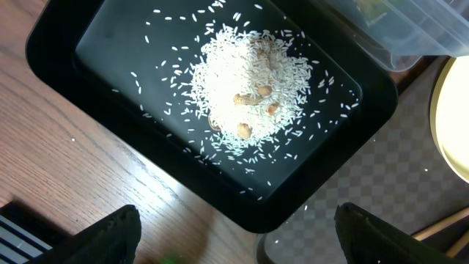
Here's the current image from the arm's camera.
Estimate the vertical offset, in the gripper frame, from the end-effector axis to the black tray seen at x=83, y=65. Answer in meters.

up 0.029 meters

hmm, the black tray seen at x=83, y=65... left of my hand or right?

left

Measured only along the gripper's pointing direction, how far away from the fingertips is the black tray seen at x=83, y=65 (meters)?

about 0.165 meters

